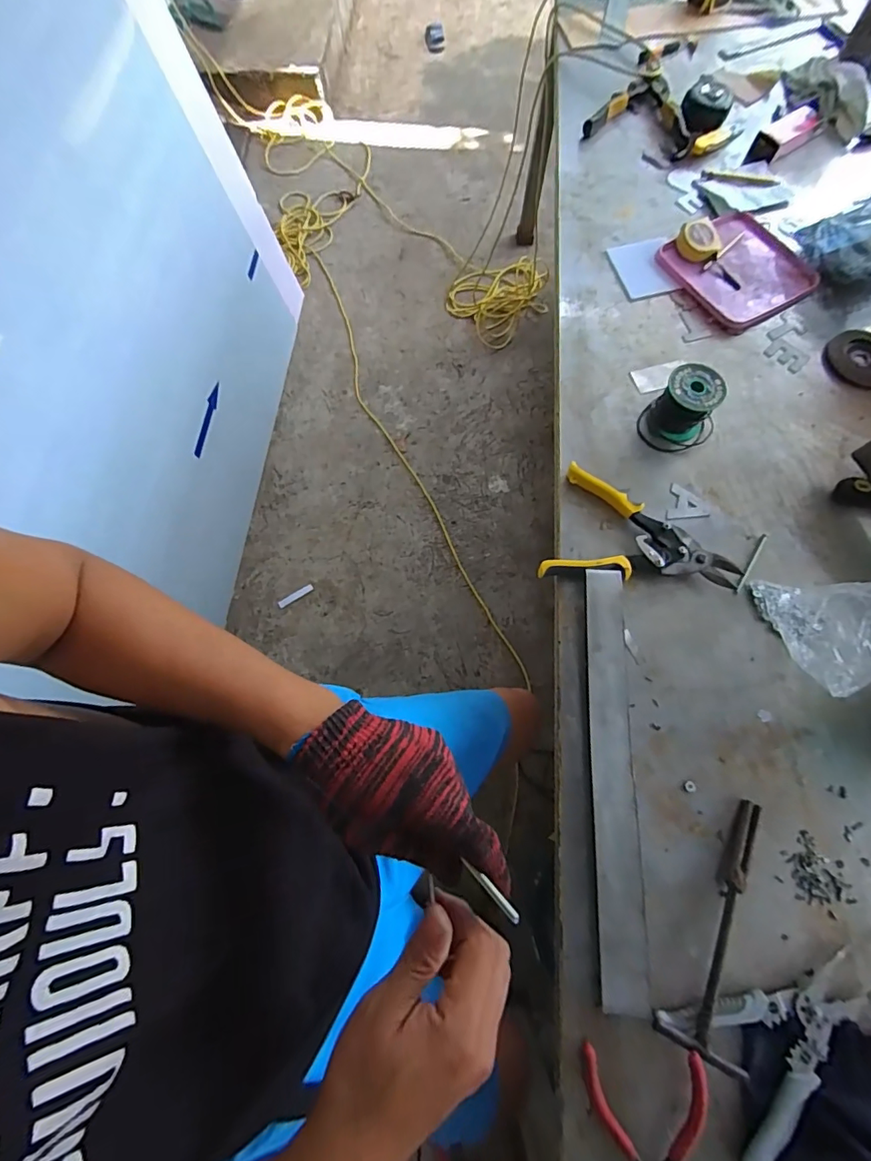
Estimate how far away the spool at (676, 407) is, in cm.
64.3
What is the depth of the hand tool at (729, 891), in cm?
47.0
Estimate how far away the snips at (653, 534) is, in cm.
61.3
